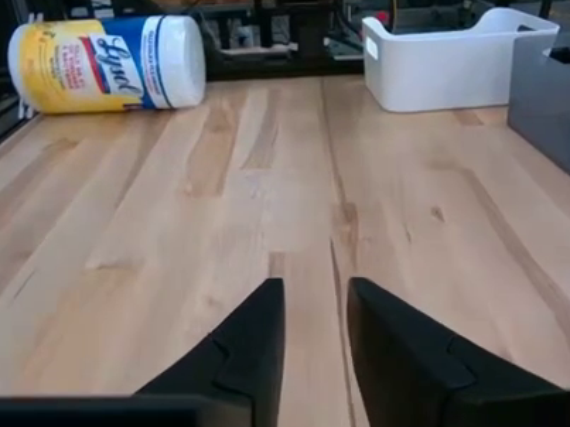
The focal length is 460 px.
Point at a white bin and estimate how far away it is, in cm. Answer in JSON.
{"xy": [434, 71], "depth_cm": 50.6}
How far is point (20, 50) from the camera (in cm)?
52.8
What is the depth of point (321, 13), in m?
0.626
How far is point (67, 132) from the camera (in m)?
0.540
